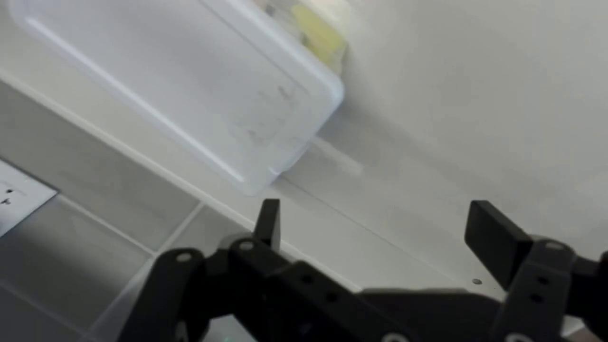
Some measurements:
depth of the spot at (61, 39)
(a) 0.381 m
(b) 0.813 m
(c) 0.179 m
(a)
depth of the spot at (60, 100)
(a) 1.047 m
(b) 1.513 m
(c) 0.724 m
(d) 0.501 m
(d)
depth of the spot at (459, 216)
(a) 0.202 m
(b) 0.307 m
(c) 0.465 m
(c)
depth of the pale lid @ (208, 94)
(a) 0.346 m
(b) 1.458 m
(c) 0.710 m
(a)
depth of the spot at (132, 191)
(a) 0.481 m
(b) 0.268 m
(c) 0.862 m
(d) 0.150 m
(a)
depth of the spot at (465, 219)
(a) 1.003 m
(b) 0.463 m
(b)
